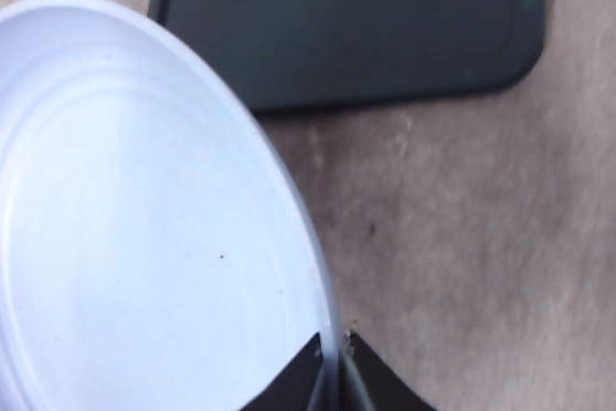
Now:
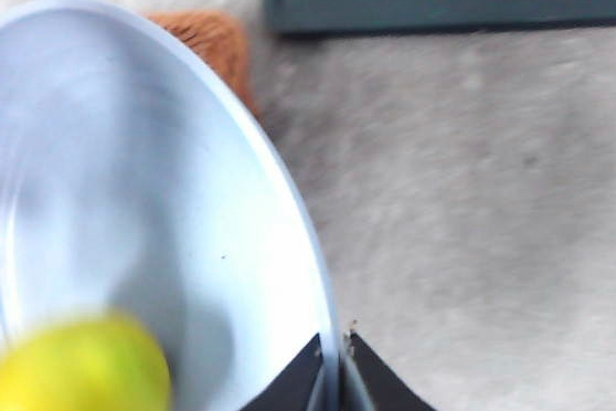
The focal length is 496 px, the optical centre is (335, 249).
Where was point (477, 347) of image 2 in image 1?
out of view
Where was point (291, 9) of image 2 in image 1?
hidden
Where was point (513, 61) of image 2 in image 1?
[355, 135]
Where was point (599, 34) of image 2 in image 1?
[425, 107]
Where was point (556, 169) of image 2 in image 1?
[396, 237]
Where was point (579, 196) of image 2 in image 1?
[416, 262]
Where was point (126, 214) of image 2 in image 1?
out of view
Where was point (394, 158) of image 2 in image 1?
hidden
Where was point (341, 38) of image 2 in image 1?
hidden
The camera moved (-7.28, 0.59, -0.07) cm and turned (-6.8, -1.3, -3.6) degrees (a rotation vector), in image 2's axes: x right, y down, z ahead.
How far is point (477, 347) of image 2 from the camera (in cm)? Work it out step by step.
Match in image 1: out of view, so can't triangulate
Depth by eye ≈ 26.3 cm
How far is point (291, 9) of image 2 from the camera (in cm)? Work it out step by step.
Match in image 1: hidden, so can't triangulate
Depth by eye ≈ 33.7 cm
